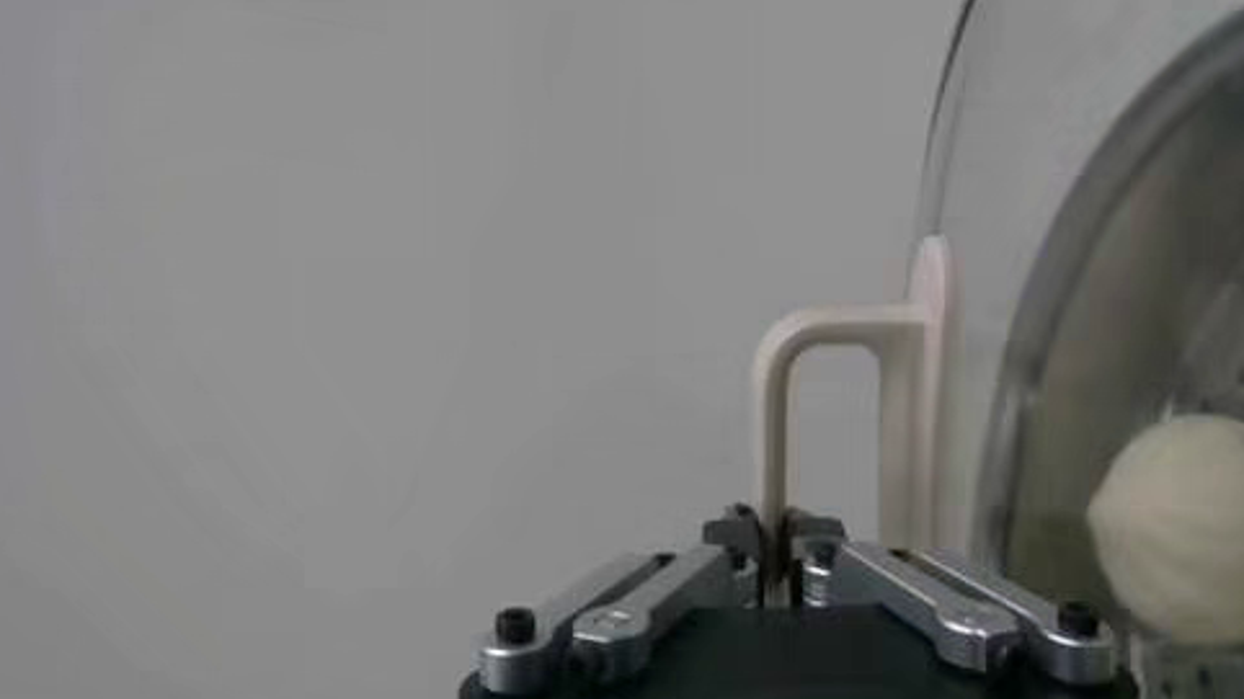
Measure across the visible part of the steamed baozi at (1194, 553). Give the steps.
Physical span ~ 7.7 cm
Opposite edges: (1194, 413), (1194, 646)
Apparent span = 646 - 413 = 233 px
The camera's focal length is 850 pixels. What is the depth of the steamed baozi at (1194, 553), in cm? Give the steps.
Depth = focal length * physical span / apparent span = 850 * 7.7 / 233 = 28.1 cm
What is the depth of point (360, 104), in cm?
50.3
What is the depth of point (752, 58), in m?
0.50
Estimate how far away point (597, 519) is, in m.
0.52
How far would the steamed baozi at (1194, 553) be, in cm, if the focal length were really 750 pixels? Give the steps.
Depth = focal length * physical span / apparent span = 750 * 7.7 / 233 = 24.8 cm
